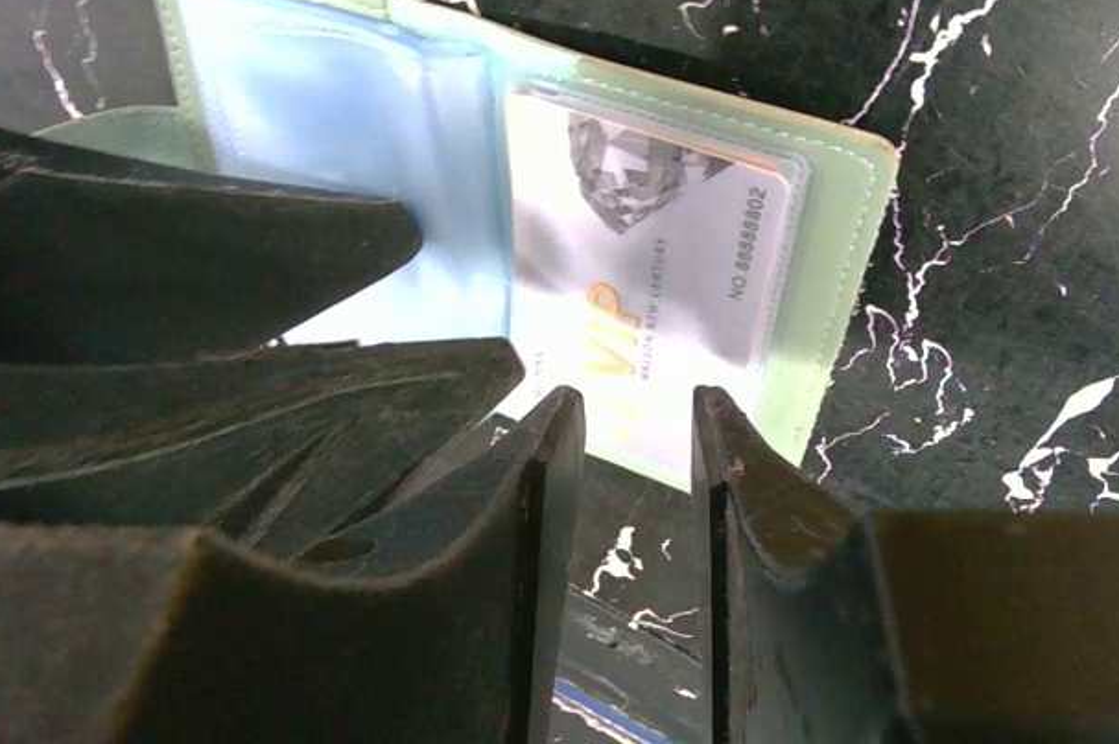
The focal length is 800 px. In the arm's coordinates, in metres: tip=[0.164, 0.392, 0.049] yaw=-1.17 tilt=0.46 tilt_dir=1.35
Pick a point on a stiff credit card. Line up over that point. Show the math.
Stiff credit card: at (653, 210)
Going straight down, the gripper lands at: (681, 328)
Gap right in the image: about -0.006 m
Gap up in the image: about 0.027 m
Image right, in the arm's axes = (cos(yaw), sin(yaw)) = (cos(-1.17), sin(-1.17)) = (0.390, -0.921)
Image up, in the arm's axes = (-sin(yaw), cos(yaw)) = (0.921, 0.390)
Move = gap right * image right + gap up * image up = -0.006 * (0.390, -0.921) + 0.027 * (0.921, 0.390) = (0.023, 0.016) m
New position = tip + move = (0.164, 0.392) + (0.023, 0.016) = (0.187, 0.408) m
Distance to move = sqrt(0.023^2 + 0.016^2) = 0.028 m
Lined up already (within 0.02 m)? 0.028 >= 0.02, so no
